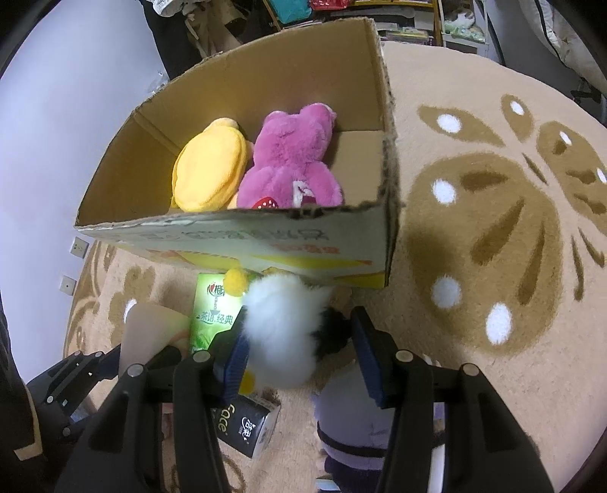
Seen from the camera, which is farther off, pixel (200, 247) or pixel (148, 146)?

pixel (148, 146)

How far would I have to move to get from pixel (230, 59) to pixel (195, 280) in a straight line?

19.3 cm

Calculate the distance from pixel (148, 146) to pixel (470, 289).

32.8 cm

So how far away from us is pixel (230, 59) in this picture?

12.7 cm

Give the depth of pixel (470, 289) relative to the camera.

12.5 cm

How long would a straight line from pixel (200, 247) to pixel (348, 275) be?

7.5 cm

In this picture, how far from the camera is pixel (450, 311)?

12.6 cm

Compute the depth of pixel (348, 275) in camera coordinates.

11.8 cm

